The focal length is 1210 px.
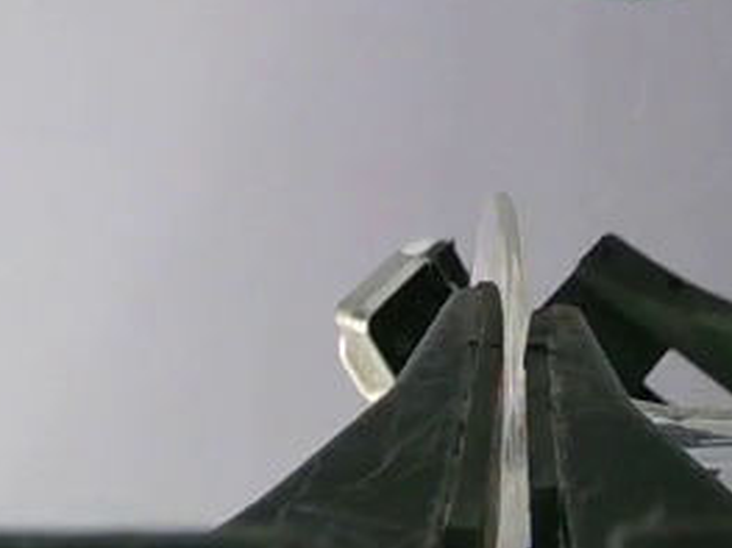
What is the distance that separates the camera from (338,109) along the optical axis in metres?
0.958

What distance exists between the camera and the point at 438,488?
0.264ft

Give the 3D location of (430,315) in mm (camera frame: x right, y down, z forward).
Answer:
(27, 16, 478)

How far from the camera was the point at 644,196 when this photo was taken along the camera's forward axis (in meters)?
0.940

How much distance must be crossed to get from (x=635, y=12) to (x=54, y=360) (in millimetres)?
527

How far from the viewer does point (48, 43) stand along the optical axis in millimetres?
973

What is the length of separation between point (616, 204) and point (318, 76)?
0.844 feet

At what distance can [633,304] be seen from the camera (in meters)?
0.469

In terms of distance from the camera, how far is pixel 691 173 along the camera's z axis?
0.939 metres

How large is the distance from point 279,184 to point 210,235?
6.5cm

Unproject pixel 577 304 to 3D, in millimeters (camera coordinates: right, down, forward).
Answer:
(86, 12, 484)

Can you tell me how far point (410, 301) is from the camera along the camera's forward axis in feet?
1.565

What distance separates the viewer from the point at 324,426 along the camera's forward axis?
3.089 feet

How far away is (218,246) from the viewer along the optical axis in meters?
0.955

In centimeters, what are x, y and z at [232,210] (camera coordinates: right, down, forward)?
(-10.0, -5.2, 95.6)
